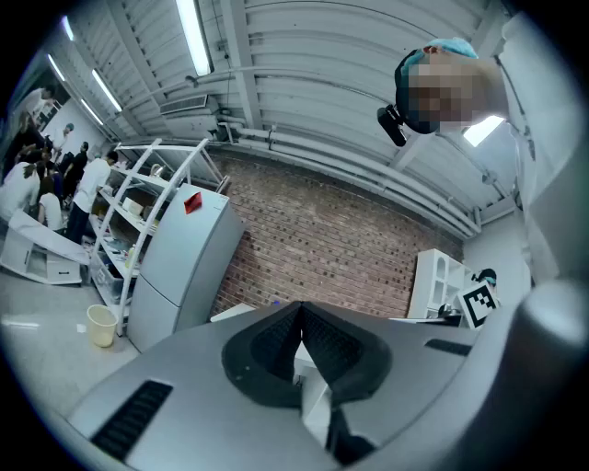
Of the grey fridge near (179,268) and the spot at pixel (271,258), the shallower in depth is the grey fridge near (179,268).
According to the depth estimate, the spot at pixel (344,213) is 1.60 metres from the camera.
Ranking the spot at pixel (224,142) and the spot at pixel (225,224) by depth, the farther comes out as the spot at pixel (224,142).
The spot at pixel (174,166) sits 1.35 metres from the camera.
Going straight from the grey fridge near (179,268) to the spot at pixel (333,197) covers 1.68 metres.
